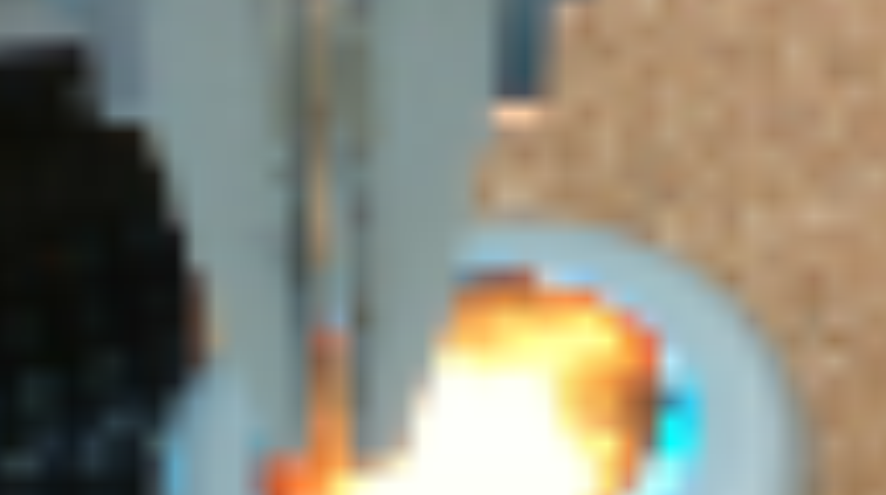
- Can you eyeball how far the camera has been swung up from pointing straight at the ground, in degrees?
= 45
